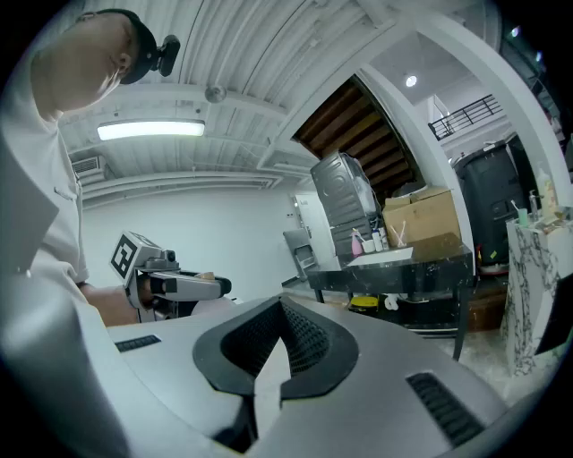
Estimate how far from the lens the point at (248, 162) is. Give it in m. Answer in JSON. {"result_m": 2.50}
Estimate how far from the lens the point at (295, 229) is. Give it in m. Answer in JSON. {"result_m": 2.98}
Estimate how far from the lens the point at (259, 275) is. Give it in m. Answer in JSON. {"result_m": 2.52}
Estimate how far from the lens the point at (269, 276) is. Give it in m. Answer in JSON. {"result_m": 2.62}
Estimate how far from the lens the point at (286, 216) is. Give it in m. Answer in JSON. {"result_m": 3.21}
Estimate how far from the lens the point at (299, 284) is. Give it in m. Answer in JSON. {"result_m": 2.61}
